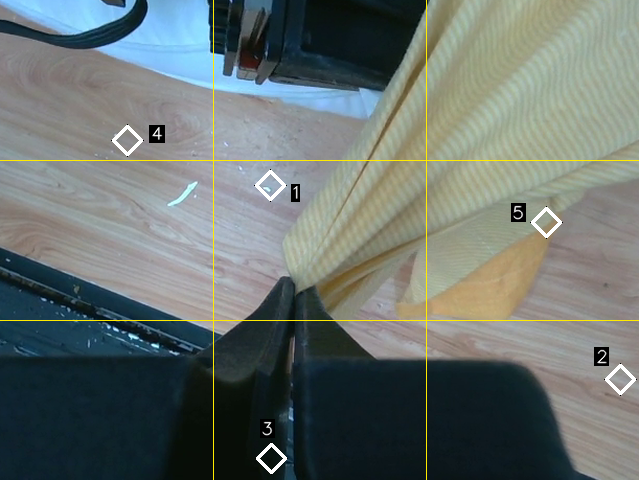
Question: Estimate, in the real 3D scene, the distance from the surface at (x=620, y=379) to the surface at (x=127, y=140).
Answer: 42.2 centimetres

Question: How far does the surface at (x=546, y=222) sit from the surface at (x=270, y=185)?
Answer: 19.4 centimetres

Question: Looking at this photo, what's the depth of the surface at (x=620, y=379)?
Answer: 30.2 centimetres

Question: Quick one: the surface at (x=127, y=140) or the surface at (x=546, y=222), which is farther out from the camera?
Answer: the surface at (x=127, y=140)

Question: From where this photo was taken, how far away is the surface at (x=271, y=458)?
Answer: 6.9 centimetres

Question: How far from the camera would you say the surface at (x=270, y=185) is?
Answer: 31.4 centimetres

